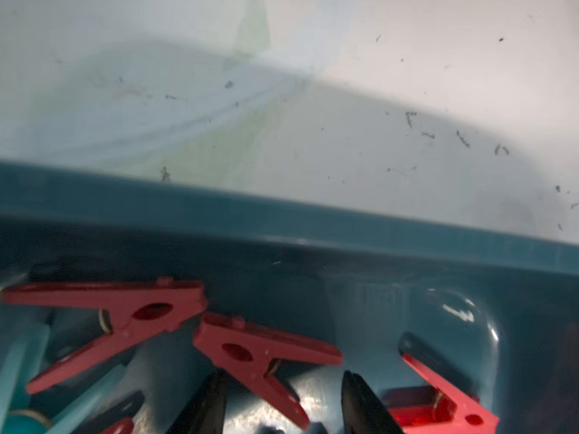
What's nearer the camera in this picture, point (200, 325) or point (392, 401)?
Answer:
Point (200, 325) sits closer.
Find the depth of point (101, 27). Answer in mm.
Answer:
The camera is 84 mm from point (101, 27).
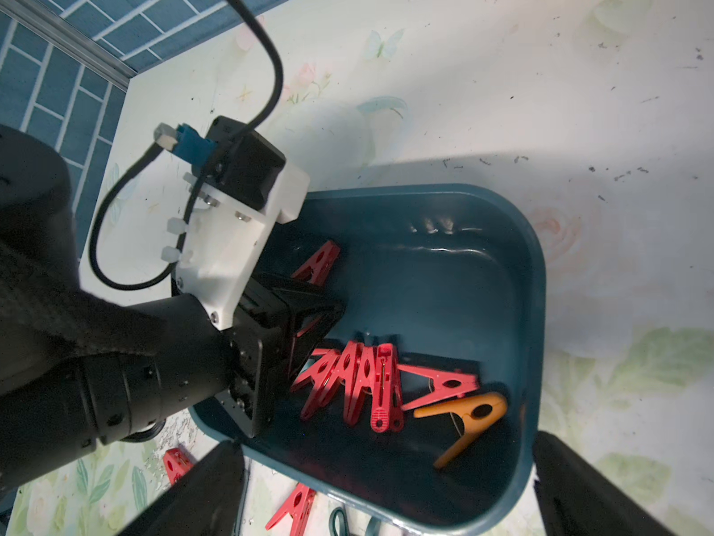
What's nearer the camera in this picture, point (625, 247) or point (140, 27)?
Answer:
Point (625, 247) sits closer.
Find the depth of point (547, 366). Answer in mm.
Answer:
The camera is 178 mm from point (547, 366).
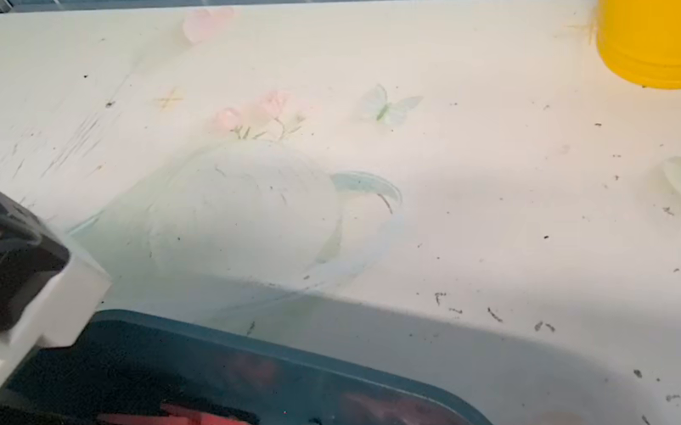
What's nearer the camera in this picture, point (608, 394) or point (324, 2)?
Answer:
Point (608, 394) sits closer.
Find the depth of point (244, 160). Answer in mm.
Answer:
The camera is 423 mm from point (244, 160).
